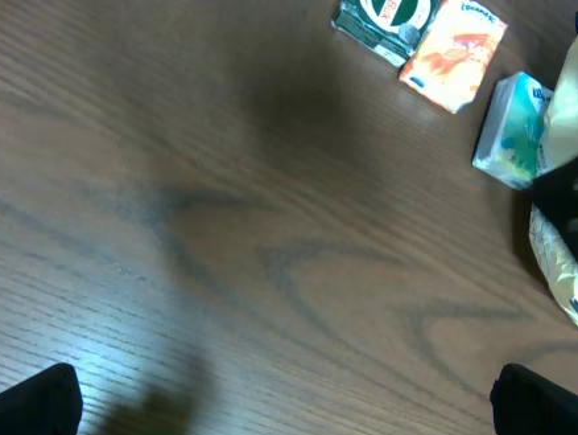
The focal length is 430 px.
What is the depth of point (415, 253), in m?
0.313
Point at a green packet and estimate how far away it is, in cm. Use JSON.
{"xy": [387, 24], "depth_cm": 29.0}
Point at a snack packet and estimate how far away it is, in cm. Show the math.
Position in the image: (445, 68)
Edge pixels: (426, 35), (485, 70)
Apparent span = √((485 − 426)² + (70 − 35)²) = 69 px
Physical span ≈ 5.1 cm
Distance from the camera = focal length × physical span ÷ apparent span = 430 × 5.1 ÷ 69 = 31.8 cm
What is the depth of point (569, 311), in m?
0.307
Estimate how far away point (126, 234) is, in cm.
26.3
